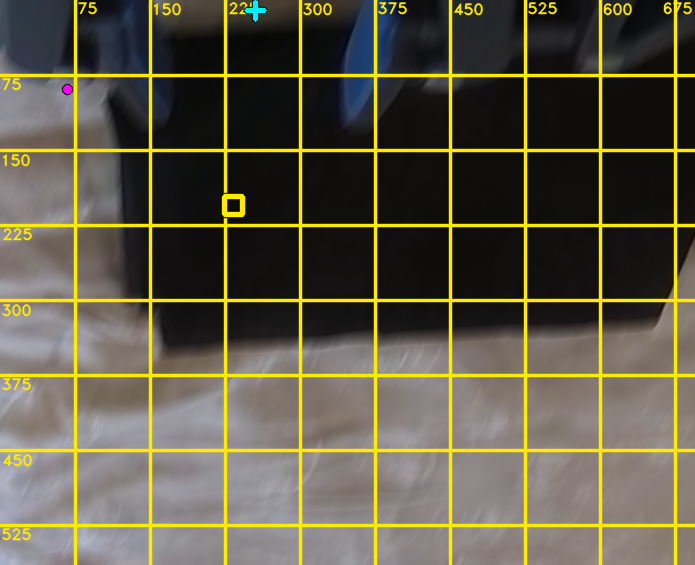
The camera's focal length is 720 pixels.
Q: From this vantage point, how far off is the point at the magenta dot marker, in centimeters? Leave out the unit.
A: 29.5
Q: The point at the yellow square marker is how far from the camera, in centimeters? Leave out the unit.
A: 32.4
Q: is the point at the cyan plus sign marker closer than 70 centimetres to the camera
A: Yes
